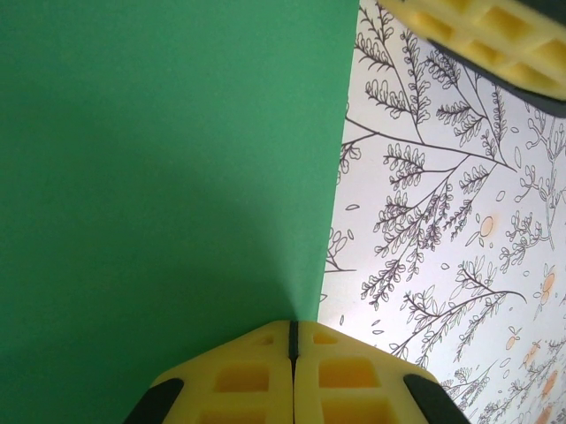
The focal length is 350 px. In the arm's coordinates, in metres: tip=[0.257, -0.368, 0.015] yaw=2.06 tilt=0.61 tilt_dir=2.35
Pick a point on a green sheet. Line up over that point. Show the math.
Green sheet: pixel (172, 128)
Spot straight below the gripper: (292, 338)
Offset right in the image ≈ -0.027 m
Offset up in the image ≈ 0.056 m
Image right, in the arm's axes = (cos(yaw), sin(yaw)) = (cos(2.06), sin(2.06)) = (-0.470, 0.883)
Image up, in the arm's axes = (-sin(yaw), cos(yaw)) = (-0.883, -0.470)
Move = offset right × image right + offset up × image up = -0.027 × (-0.470, 0.883) + 0.056 × (-0.883, -0.470) = (-0.037, -0.050) m
New position = tip + move = (0.257, -0.368) + (-0.037, -0.050) = (0.220, -0.418) m
Length of the move = √((-0.037)² + (-0.050)²) = 0.062 m
Lined up already (within 0.02 m)? 0.062 ≥ 0.02, so no
